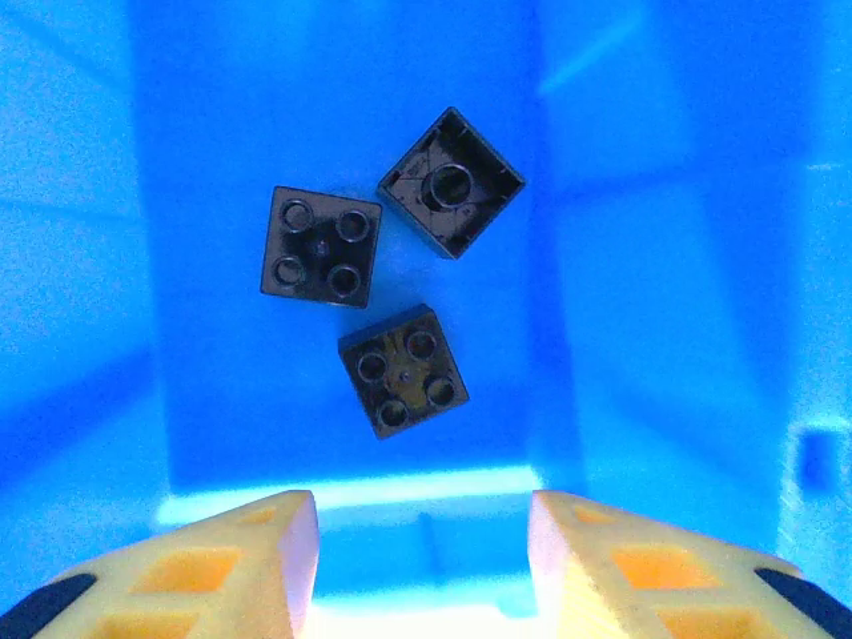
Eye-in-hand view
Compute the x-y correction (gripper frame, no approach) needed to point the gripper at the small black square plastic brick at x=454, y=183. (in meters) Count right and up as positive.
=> (0.010, 0.041)
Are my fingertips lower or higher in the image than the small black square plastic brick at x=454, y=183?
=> lower
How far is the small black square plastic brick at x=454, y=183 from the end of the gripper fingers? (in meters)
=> 0.101
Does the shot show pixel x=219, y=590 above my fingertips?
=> no
